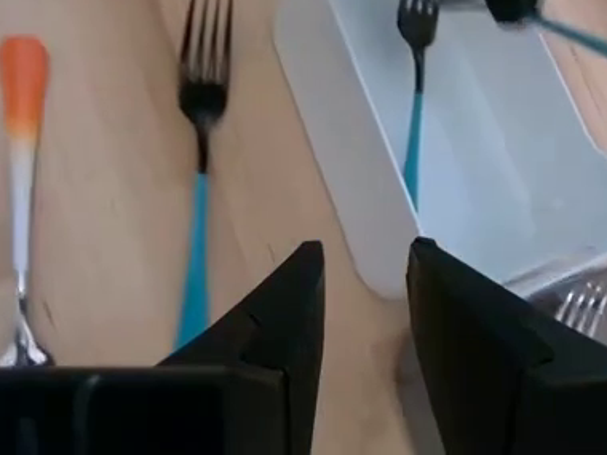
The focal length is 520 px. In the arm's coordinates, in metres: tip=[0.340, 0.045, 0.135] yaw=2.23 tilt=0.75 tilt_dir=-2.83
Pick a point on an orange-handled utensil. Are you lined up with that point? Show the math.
Orange-handled utensil: at (19, 184)
Going straight down, the gripper lands at: (246, 310)
Gap right in the image ~ -0.105 m
Gap up in the image ~ 0.049 m
Image right, in the arm's axes = (cos(yaw), sin(yaw)) = (cos(2.23), sin(2.23)) = (-0.612, 0.790)
Image up, in the arm's axes = (-sin(yaw), cos(yaw)) = (-0.790, -0.612)
Move = gap right * image right + gap up * image up = -0.105 * (-0.612, 0.790) + 0.049 * (-0.790, -0.612) = (0.026, -0.113) m
Goal = tip + move = (0.340, 0.045) + (0.026, -0.113) = (0.366, -0.068) m
Distance to move = sqrt(0.026**2 + (-0.113)**2) = 0.116 m
Lined up (within 0.02 m)? 0.116 >= 0.02, so no
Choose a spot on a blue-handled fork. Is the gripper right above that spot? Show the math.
Blue-handled fork: at (198, 184)
Going straight down, the gripper lands at: (246, 310)
Gap right in the image ~ -0.027 m
Gap up in the image ~ 0.059 m
Image right, in the arm's axes = (cos(yaw), sin(yaw)) = (cos(2.23), sin(2.23)) = (-0.612, 0.790)
Image up, in the arm's axes = (-sin(yaw), cos(yaw)) = (-0.790, -0.612)
Move = gap right * image right + gap up * image up = -0.027 * (-0.612, 0.790) + 0.059 * (-0.790, -0.612) = (-0.030, -0.057) m
Goal = tip + move = (0.340, 0.045) + (-0.030, -0.057) = (0.310, -0.012) m
Distance to move = sqrt((-0.030)**2 + (-0.057)**2) = 0.064 m
Lined up (within 0.02 m)? 0.064 >= 0.02, so no
